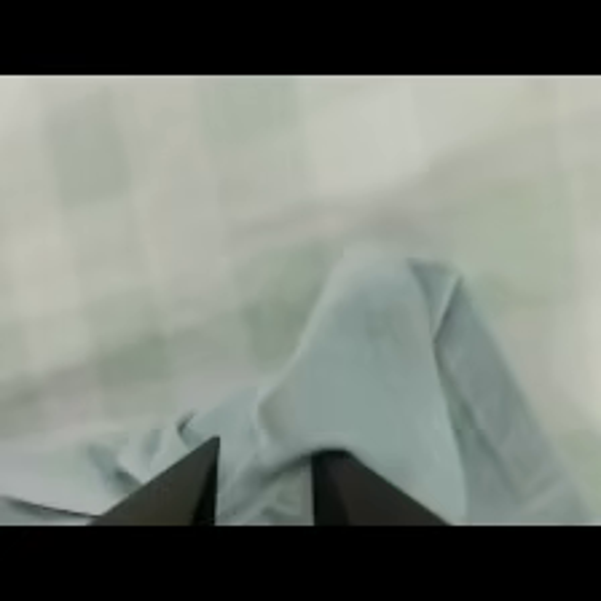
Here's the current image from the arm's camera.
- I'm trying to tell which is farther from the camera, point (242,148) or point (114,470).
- Point (114,470).
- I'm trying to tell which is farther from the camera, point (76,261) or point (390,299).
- Point (76,261).
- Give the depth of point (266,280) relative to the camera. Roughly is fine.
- 23 centimetres.
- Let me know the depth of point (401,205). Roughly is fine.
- 20 centimetres.
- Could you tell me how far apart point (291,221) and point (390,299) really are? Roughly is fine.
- 5 centimetres.
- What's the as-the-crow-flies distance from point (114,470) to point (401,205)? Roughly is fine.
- 16 centimetres.
